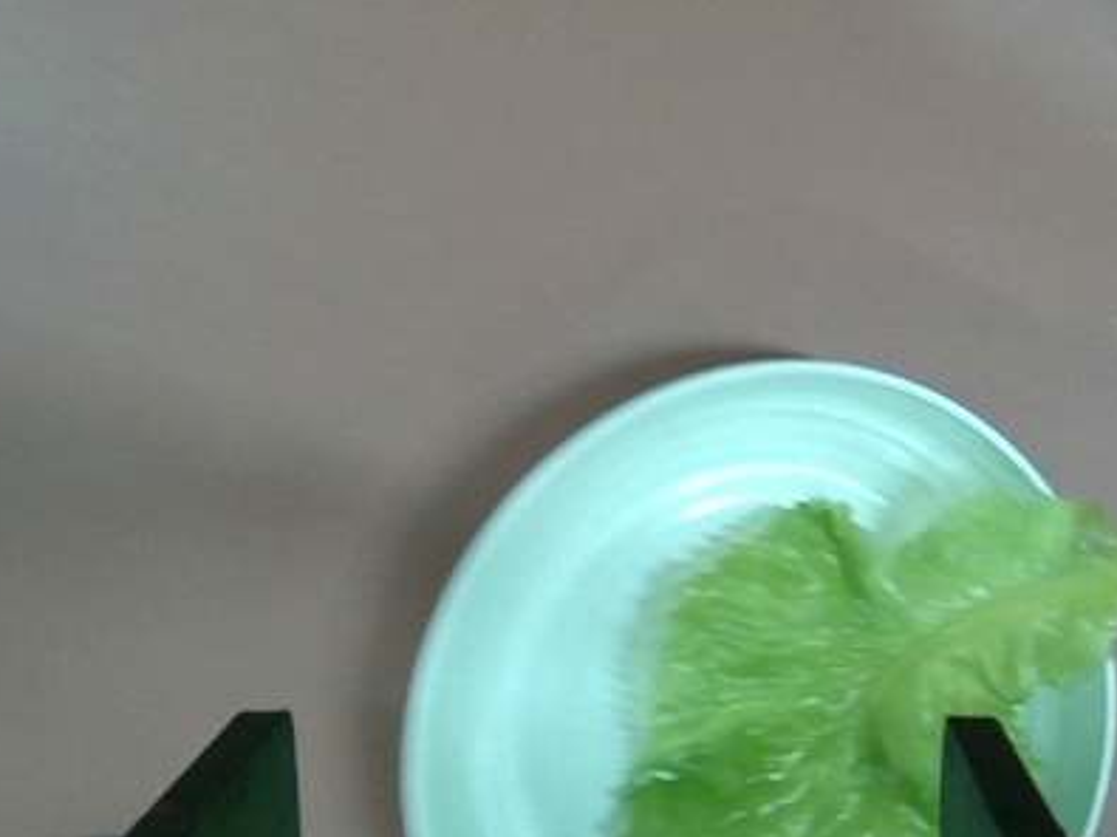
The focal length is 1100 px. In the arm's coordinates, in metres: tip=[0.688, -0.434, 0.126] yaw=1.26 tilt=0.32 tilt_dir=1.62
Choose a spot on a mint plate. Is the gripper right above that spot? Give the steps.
Mint plate: at (527, 691)
Where the gripper would land: (512, 624)
Error right in the image: about 0.004 m
Error up in the image: about -0.019 m
Image right, in the arm's axes = (cos(yaw), sin(yaw)) = (cos(1.26), sin(1.26)) = (0.306, 0.952)
Image up, in the arm's axes = (-sin(yaw), cos(yaw)) = (-0.952, 0.306)
Move = error right * image right + error up * image up = 0.004 * (0.306, 0.952) + (-0.019) * (-0.952, 0.306) = (0.019, -0.002) m
New position = tip + move = (0.688, -0.434) + (0.019, -0.002) = (0.707, -0.436) m
Distance to move = sqrt(0.019^2 + (-0.002)^2) = 0.019 m
Lined up (within 0.02 m)? 0.019 < 0.02, so yes
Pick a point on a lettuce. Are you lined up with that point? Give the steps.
Lettuce: at (863, 705)
Where the gripper would land: (512, 624)
Error right in the image: about 0.096 m
Error up in the image: about -0.030 m
Image right, in the arm's axes = (cos(yaw), sin(yaw)) = (cos(1.26), sin(1.26)) = (0.306, 0.952)
Image up, in the arm's axes = (-sin(yaw), cos(yaw)) = (-0.952, 0.306)
Move = error right * image right + error up * image up = 0.096 * (0.306, 0.952) + (-0.030) * (-0.952, 0.306) = (0.058, 0.082) m
New position = tip + move = (0.688, -0.434) + (0.058, 0.082) = (0.746, -0.352) m
Distance to move = sqrt(0.058^2 + 0.082^2) = 0.100 m
Lined up (within 0.02 m)? 0.100 >= 0.02, so no
